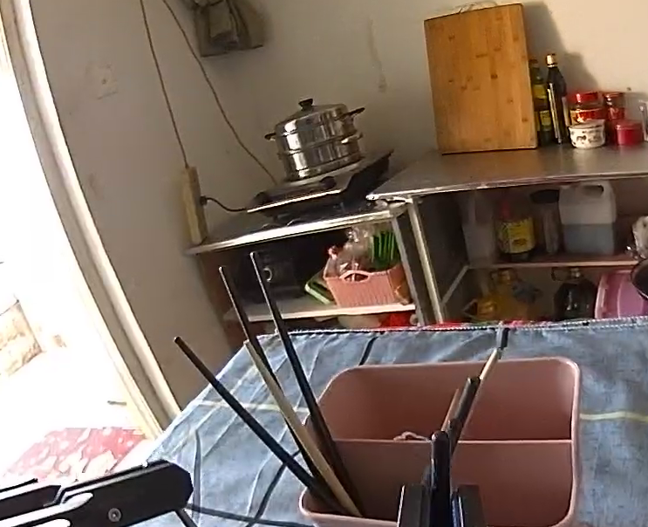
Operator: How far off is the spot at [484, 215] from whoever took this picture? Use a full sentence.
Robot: The estimated depth of the spot at [484, 215] from the camera is 154cm.
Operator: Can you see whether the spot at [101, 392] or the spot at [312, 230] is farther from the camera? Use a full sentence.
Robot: Measured from the camera, the farther of the spot at [101, 392] and the spot at [312, 230] is the spot at [101, 392].
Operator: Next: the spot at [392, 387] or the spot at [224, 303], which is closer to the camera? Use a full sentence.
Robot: Between the spot at [392, 387] and the spot at [224, 303], the lens is nearest to the spot at [392, 387].
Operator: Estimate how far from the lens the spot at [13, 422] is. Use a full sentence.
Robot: The z-distance from the camera to the spot at [13, 422] is 277cm.
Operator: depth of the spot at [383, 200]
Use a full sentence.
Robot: Relative to the camera, the spot at [383, 200] sits at a depth of 136cm.
